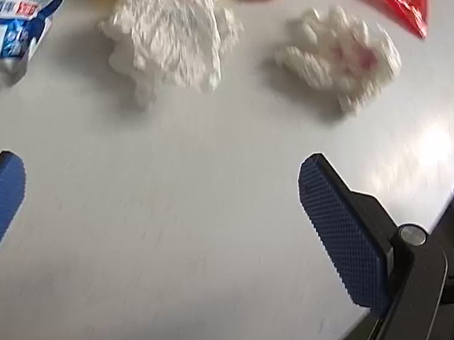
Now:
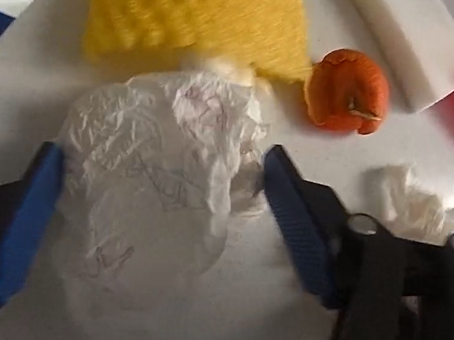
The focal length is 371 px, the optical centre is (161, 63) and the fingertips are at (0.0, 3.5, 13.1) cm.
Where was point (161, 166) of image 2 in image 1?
[180, 11]
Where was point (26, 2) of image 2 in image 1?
out of view
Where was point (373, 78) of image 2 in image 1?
out of view
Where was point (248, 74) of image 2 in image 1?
out of view
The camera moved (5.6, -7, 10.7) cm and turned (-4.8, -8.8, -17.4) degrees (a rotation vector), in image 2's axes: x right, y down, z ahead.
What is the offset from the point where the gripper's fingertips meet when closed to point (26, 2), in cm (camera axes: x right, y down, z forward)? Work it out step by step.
Same point in image 1: out of view, so can't triangulate
Depth ≈ 12.6 cm
Right of the camera ≈ -4.8 cm
Down from the camera ≈ -2.2 cm
Offset = (right, down, depth) − fingertips = (-4.8, -2.2, 12.6) − (0.0, 3.5, 13.1) = (-4.8, -5.7, -0.5) cm
Is that point where the fingertips would close? no
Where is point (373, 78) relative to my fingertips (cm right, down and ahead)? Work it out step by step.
Same point in image 1: out of view, so can't triangulate
Depth ≈ 13.8 cm
Right of the camera ≈ 9.0 cm
Down from the camera ≈ 0.7 cm
Offset = (right, down, depth) − fingertips = (9.0, 0.7, 13.8) − (0.0, 3.5, 13.1) = (9.0, -2.8, 0.7) cm
Is that point where the fingertips would close? no
